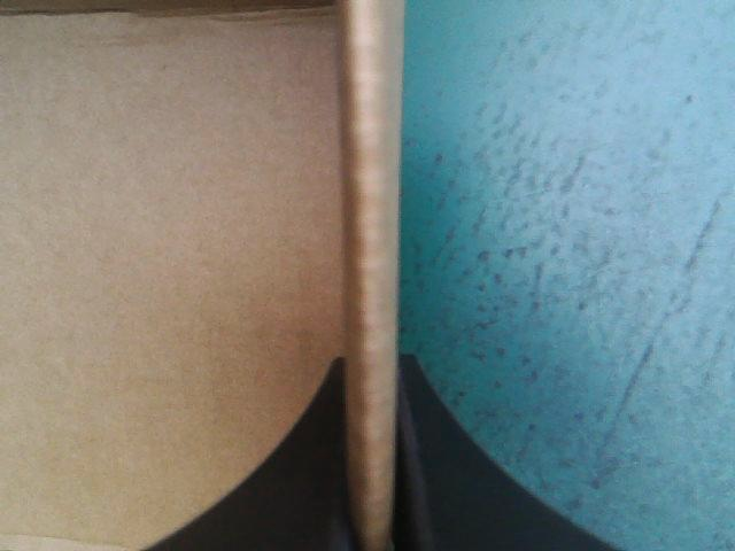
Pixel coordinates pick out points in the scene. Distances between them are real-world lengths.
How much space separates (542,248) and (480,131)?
51 mm

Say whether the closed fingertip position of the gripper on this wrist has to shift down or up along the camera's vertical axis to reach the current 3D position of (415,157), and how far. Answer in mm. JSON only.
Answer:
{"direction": "up", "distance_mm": 68}

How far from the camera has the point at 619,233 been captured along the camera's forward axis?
205mm

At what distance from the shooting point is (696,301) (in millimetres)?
197

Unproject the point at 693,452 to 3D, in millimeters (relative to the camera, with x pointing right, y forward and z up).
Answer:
(110, 193, -69)

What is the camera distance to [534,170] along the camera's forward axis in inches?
8.42

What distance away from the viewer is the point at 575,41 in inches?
8.45

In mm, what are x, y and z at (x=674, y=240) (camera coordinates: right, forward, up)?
(108, 200, 3)

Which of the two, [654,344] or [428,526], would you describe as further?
[654,344]

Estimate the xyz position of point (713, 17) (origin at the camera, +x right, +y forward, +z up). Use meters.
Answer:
(0.123, 0.203, 0.082)

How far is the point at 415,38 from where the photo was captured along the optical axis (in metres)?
0.231

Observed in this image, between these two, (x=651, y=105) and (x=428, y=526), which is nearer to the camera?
(x=428, y=526)

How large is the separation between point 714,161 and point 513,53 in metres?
0.081

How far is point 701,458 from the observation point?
19.2 centimetres

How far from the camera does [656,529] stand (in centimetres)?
19.4

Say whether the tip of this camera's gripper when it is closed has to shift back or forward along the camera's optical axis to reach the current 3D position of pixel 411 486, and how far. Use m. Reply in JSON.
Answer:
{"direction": "back", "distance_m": 0.047}

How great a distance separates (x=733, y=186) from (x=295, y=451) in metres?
0.185

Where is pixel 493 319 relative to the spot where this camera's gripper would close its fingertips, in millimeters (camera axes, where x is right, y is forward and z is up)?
(46, 91, 5)

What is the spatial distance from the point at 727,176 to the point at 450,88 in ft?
0.337

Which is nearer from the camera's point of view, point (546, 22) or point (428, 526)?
point (428, 526)

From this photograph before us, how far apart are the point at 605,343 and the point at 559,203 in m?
0.053

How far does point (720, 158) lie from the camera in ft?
0.652

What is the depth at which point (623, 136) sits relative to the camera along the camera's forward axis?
0.207 metres

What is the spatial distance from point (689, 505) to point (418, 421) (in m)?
0.154

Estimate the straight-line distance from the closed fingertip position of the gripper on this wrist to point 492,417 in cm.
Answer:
10.4
